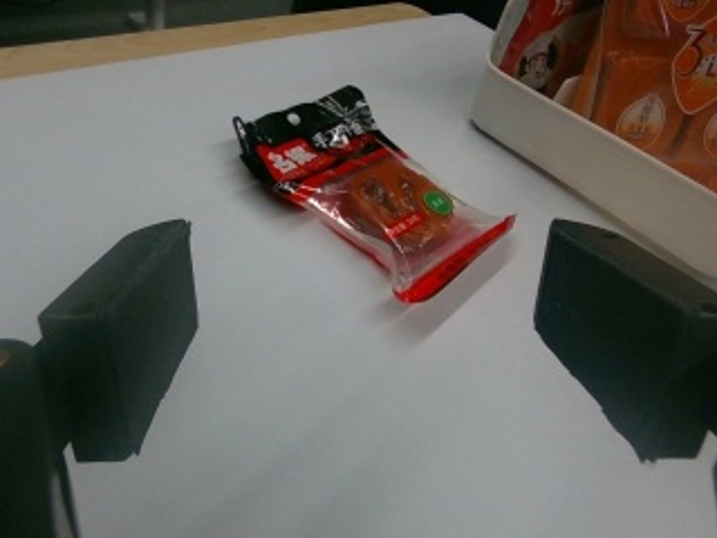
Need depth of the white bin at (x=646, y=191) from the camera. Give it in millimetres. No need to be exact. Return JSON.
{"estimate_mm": 317}
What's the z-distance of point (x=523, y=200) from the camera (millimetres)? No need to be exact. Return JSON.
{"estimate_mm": 337}
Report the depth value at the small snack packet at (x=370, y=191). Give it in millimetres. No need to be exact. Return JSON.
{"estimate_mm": 264}
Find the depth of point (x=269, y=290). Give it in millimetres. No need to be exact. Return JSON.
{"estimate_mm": 226}
